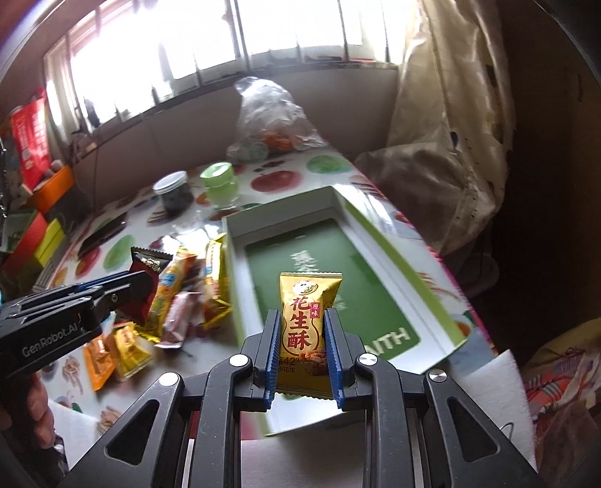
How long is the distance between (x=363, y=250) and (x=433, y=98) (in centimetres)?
57.8

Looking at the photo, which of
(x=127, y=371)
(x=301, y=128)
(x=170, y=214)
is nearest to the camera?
(x=127, y=371)

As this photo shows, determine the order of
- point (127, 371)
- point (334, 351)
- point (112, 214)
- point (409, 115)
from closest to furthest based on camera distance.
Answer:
point (334, 351) < point (127, 371) < point (112, 214) < point (409, 115)

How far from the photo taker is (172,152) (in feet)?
1.801

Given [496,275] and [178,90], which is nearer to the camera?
[178,90]

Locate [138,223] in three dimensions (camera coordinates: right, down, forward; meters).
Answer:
(-0.339, -0.068, 0.398)

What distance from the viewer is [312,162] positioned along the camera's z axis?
440 mm

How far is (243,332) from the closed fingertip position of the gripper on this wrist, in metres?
0.069

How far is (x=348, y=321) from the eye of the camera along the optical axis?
0.625 ft

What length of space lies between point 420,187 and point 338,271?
1.401ft

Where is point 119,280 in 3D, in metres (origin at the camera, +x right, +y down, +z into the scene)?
(-0.115, 0.016, 0.114)

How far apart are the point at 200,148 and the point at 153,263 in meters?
0.544

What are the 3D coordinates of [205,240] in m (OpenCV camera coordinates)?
(-0.134, -0.022, 0.311)

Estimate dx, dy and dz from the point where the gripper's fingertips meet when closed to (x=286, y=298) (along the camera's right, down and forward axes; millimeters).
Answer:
(-9, -12, 0)

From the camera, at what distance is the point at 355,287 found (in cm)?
21.4

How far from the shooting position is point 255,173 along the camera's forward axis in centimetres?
45.1

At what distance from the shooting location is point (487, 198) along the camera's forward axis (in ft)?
1.321

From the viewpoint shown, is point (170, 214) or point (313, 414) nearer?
point (313, 414)

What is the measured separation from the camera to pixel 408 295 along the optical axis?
19.3 centimetres

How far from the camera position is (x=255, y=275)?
0.245m

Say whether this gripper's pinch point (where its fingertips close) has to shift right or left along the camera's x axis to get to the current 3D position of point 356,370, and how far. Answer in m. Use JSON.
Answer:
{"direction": "right", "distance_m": 0.020}

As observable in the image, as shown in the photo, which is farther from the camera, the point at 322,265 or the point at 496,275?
the point at 496,275

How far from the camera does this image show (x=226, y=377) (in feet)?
0.224

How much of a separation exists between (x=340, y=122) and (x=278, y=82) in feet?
0.709

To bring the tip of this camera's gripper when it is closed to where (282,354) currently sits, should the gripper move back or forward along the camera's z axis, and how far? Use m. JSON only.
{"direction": "back", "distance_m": 0.026}

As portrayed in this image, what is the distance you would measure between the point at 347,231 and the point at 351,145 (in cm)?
48.6
